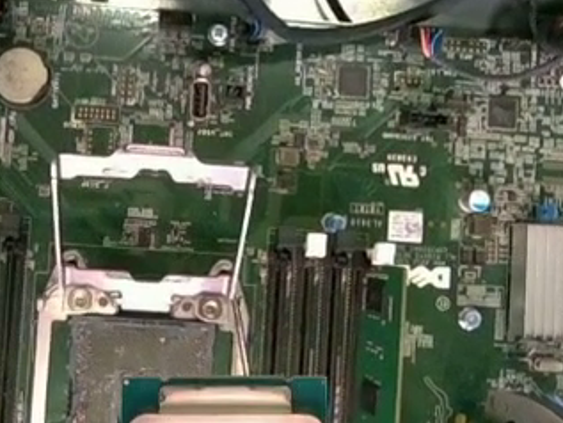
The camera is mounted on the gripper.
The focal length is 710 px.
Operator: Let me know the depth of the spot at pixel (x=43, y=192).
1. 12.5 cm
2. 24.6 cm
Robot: 2.
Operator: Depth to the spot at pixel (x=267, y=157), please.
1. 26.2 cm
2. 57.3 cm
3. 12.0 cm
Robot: 1.
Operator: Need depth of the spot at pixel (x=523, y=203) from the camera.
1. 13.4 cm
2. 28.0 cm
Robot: 2.
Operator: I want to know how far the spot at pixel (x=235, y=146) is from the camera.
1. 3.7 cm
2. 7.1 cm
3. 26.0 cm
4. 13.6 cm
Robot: 3.
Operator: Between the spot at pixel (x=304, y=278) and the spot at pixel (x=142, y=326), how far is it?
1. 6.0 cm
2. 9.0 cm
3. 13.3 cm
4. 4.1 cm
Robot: 1.
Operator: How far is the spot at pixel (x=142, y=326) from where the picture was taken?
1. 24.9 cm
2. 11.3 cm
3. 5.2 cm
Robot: 1.
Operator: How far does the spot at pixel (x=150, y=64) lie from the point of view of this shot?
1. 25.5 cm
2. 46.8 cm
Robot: 1.
